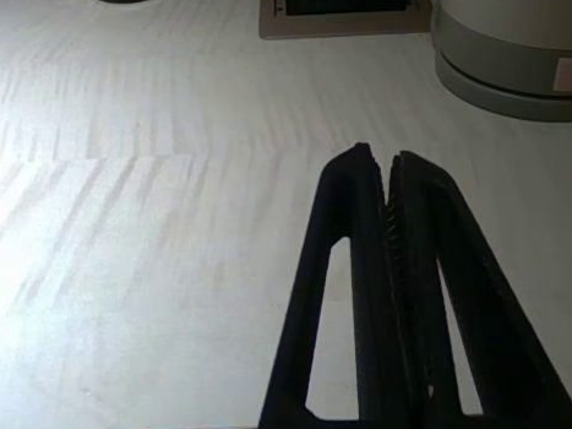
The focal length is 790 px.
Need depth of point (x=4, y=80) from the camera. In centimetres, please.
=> 56.9 centimetres
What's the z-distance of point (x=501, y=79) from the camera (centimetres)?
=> 48.2 centimetres
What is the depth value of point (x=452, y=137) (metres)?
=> 0.480 metres
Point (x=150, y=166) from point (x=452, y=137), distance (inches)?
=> 7.2 inches
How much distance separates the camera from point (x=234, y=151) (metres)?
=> 0.482 metres
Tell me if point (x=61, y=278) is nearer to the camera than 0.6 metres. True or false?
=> true
